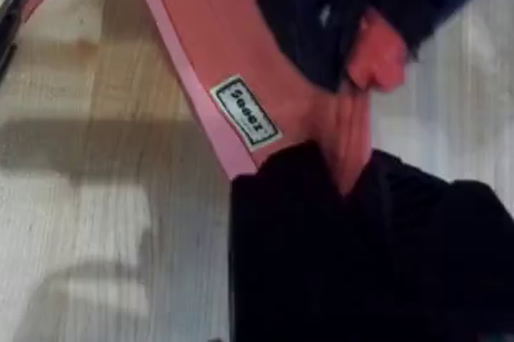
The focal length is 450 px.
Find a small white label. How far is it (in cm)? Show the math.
Position in the image: (233, 97)
Endpoints: (223, 82), (267, 144)
Apparent span = sqrt((267 - 223)^2 + (144 - 82)^2) = 76 px
Real span ≈ 3.3 cm
Depth = focal length * real span / apparent span = 450 * 3.3 / 76 = 19.5 cm
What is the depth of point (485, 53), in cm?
29.7
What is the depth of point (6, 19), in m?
0.23
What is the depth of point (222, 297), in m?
0.24
